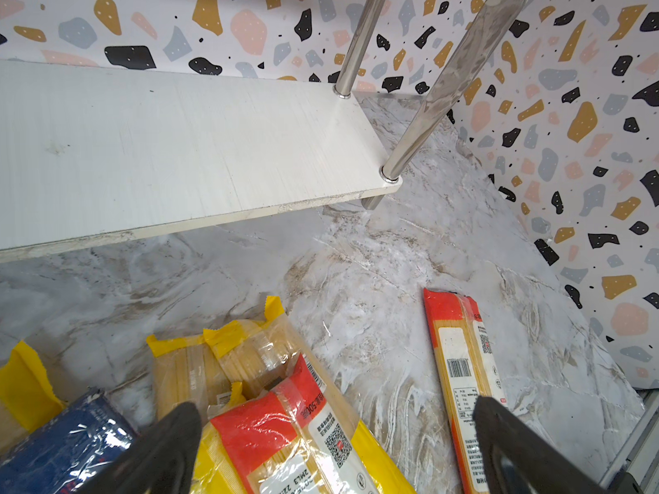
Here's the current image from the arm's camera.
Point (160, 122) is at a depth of 0.310 m.
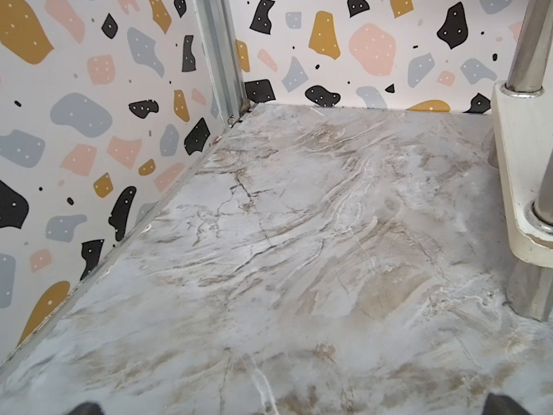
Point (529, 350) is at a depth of 0.205 m.
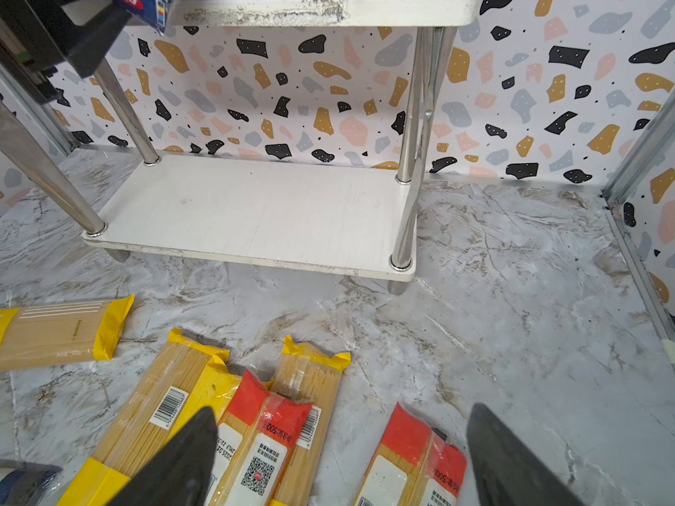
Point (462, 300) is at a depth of 0.452 m.
